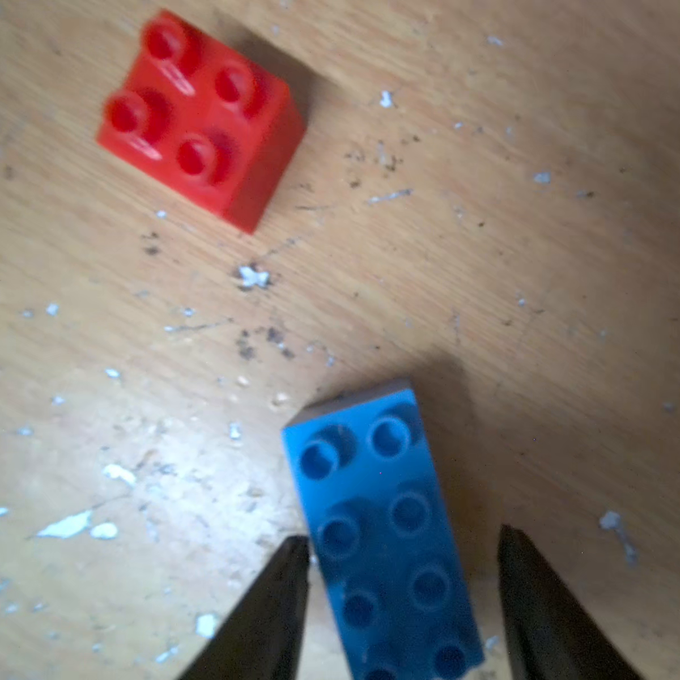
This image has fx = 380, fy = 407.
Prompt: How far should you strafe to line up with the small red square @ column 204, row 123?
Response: Left 43 millimeters.

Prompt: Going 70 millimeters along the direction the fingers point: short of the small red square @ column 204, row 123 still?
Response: No.

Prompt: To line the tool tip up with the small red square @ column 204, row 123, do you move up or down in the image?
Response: Up.

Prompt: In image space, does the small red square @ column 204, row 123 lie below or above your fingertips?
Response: Above.

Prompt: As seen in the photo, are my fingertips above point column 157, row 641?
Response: Yes.

